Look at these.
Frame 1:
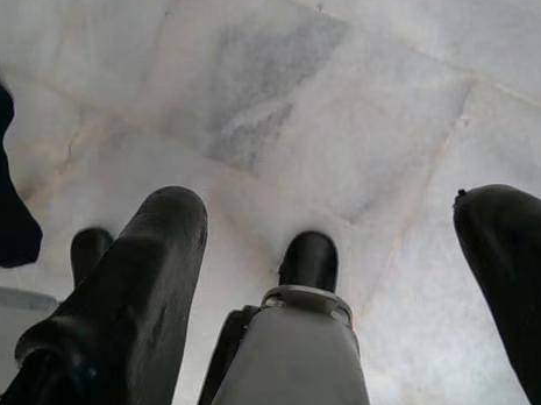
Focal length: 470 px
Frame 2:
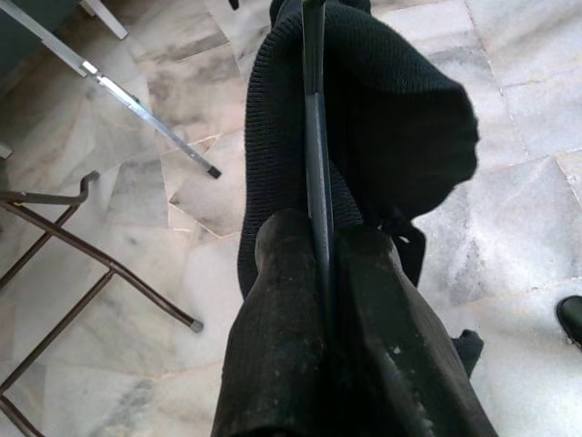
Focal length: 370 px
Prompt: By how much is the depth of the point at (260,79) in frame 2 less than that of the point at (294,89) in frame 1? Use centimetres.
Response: 53.3 centimeters

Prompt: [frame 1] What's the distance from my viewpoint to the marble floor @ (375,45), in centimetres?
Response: 62.2 centimeters

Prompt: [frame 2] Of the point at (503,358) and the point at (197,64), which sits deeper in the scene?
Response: the point at (197,64)

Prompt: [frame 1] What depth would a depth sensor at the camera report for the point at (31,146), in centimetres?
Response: 69.0 centimeters

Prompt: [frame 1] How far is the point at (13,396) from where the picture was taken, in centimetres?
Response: 7.8 centimeters

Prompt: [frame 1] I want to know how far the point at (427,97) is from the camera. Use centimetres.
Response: 61.6 centimeters

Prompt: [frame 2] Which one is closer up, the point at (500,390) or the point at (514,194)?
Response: the point at (500,390)

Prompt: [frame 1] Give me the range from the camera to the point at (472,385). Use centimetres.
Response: 61.9 centimeters

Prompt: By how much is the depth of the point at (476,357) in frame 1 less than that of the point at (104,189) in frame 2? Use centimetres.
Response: 49.5 centimeters

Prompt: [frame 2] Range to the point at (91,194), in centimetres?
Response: 112.0 centimeters

